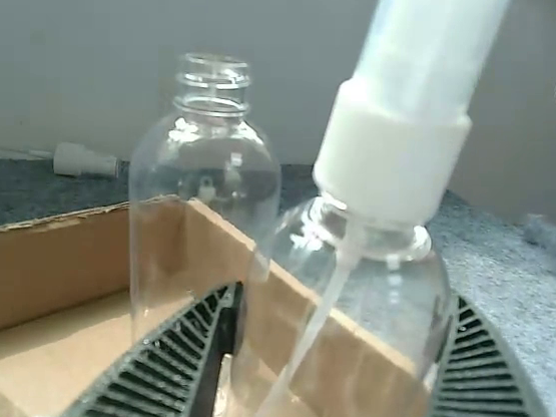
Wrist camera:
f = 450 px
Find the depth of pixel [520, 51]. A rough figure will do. 50 cm
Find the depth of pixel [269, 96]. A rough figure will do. 39 cm
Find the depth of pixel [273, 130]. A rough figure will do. 41 cm
